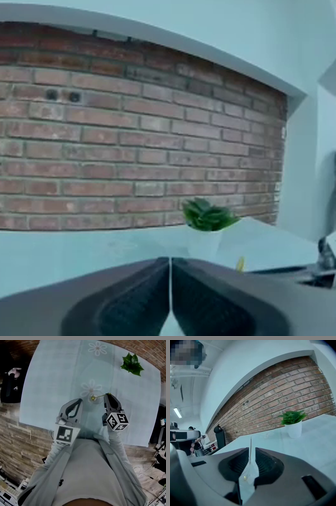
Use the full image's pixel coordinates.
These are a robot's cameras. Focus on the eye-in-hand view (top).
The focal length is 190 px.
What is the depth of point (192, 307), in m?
0.08
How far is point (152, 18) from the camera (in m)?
0.50
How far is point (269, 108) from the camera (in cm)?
92.8
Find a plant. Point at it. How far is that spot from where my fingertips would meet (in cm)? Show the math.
Where the fingertips would meet: pixel (185, 252), depth ≈ 11.0 cm
Plant: pixel (209, 216), depth ≈ 48.3 cm
Ahead = object depth − fingertip depth = 48.3 − 11.0 = 37.3 cm
Right of the fingertips ≈ 8.8 cm
Down from the fingertips ≈ 8.3 cm
Total distance = √(ahead² + right² + down²) = √(37.3² + 8.8² + 8.3²) = 39.2 cm
